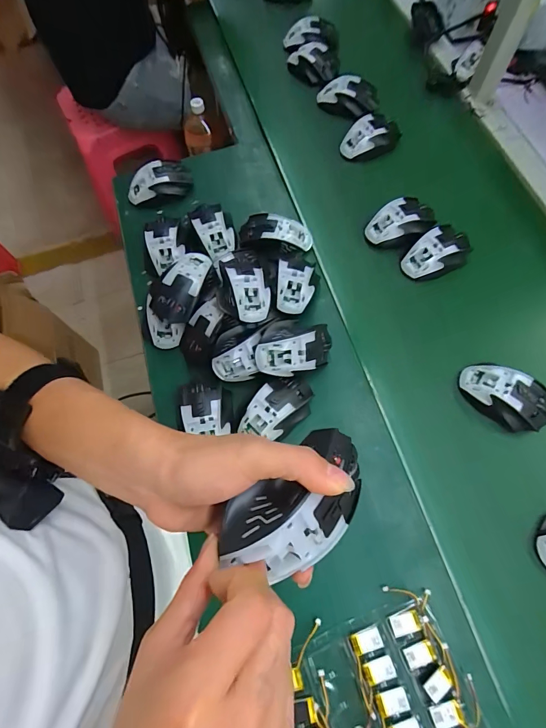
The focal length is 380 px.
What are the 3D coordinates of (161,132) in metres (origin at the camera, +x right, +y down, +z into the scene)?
(-0.356, -0.741, 1.208)

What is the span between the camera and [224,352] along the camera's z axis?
51.1cm

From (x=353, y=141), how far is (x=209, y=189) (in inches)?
11.01

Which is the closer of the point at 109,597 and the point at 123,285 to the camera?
the point at 109,597

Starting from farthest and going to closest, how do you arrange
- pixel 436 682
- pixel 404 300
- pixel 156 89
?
1. pixel 156 89
2. pixel 404 300
3. pixel 436 682

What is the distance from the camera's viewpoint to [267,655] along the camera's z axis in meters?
0.166

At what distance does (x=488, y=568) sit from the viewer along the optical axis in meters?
0.682

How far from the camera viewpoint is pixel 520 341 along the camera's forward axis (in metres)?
0.658

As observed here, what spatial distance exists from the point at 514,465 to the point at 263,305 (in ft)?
1.829

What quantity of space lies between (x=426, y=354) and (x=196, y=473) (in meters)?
0.630

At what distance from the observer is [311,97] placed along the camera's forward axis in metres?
0.809

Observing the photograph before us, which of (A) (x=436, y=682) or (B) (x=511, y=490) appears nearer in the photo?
(A) (x=436, y=682)

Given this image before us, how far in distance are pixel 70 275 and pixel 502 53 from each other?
159.9cm

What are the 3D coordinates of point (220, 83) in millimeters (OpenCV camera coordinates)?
(-131, -698, 939)

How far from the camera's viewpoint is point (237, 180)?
0.698 m

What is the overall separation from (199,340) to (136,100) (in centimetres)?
103.4

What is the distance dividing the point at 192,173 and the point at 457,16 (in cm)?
62.4

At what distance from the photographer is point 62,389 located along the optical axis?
257 mm

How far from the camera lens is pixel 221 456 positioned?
21.6cm

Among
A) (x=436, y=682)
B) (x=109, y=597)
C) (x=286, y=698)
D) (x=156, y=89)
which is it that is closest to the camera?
(x=286, y=698)

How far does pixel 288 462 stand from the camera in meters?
0.214

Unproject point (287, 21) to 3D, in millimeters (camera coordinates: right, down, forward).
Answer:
(31, -742, 818)

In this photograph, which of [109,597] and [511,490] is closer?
[109,597]
